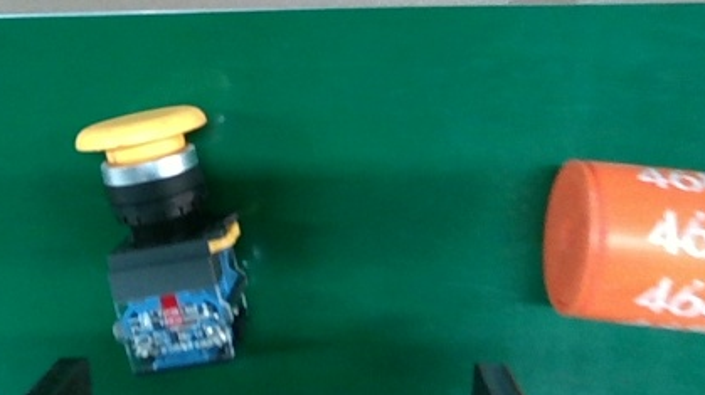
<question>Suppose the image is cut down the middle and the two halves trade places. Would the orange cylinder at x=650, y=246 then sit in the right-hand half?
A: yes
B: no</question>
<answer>B</answer>
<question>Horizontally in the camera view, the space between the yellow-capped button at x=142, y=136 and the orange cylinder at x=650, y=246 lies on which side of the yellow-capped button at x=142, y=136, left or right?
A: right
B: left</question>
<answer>A</answer>
